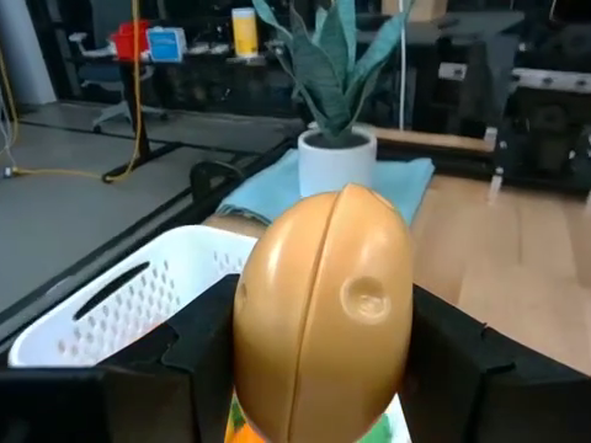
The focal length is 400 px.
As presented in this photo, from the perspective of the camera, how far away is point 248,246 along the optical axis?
0.277 metres

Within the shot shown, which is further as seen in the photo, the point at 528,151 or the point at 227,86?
the point at 227,86

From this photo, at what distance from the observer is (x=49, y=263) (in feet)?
5.913

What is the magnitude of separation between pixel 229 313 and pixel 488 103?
28.5cm

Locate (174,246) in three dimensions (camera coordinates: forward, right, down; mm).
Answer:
(290, -90, 19)

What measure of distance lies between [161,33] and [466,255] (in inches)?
79.71

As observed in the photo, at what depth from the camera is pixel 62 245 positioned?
76.56 inches

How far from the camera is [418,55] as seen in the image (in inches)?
32.06

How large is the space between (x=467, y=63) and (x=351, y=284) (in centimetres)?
29.3

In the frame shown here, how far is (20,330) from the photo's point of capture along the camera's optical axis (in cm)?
29.7

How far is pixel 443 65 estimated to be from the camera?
32.0 centimetres

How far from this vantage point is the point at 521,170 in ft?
1.733

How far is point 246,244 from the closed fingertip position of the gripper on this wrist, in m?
0.172

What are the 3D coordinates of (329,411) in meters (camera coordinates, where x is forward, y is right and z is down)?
(0.076, 0.006, 0.036)

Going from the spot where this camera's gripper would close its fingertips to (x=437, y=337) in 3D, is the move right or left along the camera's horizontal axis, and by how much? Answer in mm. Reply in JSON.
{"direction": "right", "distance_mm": 21}

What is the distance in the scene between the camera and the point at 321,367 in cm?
7.3

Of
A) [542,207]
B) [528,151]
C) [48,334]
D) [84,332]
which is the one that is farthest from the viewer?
[528,151]

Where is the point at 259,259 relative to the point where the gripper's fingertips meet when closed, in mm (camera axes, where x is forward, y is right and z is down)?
(-27, -13, -12)

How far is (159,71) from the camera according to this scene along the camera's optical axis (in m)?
3.624

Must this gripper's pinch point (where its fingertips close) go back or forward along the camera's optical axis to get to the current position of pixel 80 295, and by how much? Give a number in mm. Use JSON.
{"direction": "forward", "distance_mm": 118}

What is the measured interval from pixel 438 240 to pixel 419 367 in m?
0.369

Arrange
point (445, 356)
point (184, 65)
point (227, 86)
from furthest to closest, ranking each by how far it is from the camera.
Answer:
point (227, 86), point (184, 65), point (445, 356)

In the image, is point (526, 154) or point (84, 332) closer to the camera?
point (84, 332)

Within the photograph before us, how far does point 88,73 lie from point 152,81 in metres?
0.566

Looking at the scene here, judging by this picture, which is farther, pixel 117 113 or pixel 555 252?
pixel 117 113

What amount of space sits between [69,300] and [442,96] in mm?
311

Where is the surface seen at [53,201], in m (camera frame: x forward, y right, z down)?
(2.364, -1.484, -0.125)
